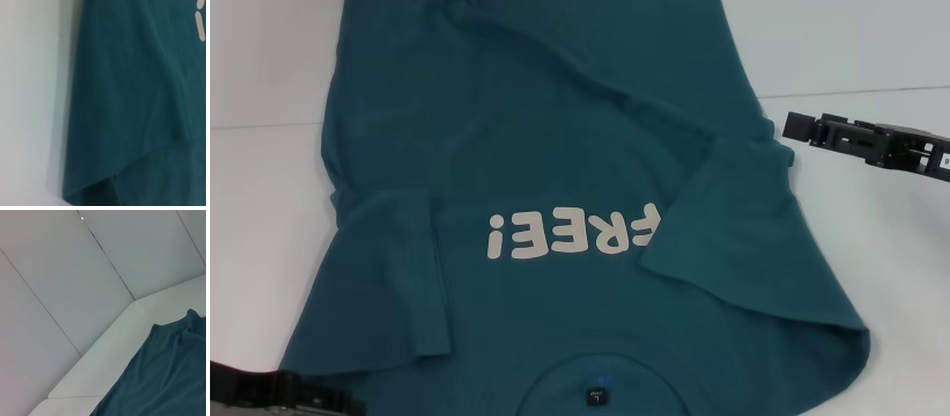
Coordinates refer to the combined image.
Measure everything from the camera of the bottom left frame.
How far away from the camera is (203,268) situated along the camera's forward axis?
1007 mm

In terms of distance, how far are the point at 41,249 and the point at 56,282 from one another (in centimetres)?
12.6

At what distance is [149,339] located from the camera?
806mm

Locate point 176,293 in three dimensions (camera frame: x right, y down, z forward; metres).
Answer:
(0.267, -0.069, 1.020)

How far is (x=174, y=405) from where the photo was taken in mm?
503

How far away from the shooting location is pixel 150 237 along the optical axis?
1.058 m

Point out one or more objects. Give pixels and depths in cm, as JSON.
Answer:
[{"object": "shirt", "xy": [203, 376], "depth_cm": 52.1}]

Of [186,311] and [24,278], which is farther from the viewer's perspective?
[24,278]

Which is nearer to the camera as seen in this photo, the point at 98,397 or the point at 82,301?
the point at 98,397

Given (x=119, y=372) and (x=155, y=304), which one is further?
(x=155, y=304)

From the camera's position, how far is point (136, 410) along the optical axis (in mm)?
561

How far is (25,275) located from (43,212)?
9.95 inches

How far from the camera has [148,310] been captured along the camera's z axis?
105.6cm

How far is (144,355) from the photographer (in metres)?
0.746

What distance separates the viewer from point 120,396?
641 mm

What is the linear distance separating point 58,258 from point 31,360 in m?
0.390

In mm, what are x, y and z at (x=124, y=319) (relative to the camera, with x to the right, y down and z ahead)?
(85, 27, 1134)

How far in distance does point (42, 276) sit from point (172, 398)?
0.680 m
